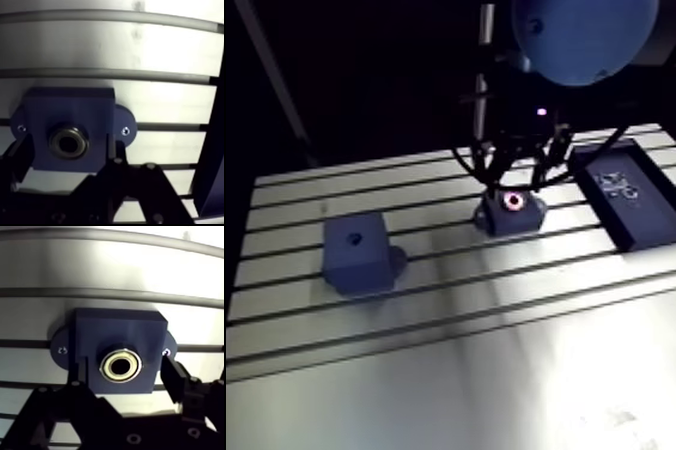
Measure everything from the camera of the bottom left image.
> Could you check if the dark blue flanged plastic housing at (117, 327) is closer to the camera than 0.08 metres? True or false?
false
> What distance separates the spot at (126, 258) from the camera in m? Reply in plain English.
About 0.179 metres.
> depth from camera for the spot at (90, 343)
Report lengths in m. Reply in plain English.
0.182 metres or so.
